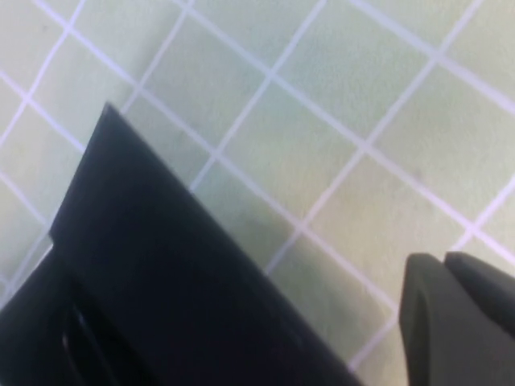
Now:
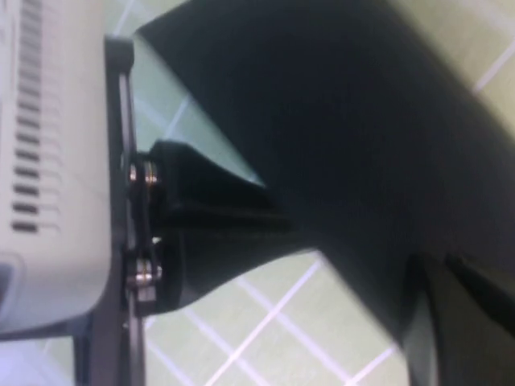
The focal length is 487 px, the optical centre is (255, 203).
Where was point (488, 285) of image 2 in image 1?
on the gripper
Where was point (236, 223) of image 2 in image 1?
moved
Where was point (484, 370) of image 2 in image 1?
on the gripper
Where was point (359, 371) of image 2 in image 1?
out of view
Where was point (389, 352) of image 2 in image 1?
out of view
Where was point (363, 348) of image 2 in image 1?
out of view
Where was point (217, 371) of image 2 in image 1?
out of view
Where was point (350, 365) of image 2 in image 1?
out of view
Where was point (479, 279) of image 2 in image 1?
on the gripper
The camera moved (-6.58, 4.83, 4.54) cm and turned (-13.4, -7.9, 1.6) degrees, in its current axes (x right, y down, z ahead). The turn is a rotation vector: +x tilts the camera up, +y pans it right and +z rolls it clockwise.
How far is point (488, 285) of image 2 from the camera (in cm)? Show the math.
In image 1: it moves with the camera, so can't triangulate
Depth ≈ 9.2 cm
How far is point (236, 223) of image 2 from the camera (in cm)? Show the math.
In image 1: it moved, so can't triangulate
Depth ≈ 16.4 cm
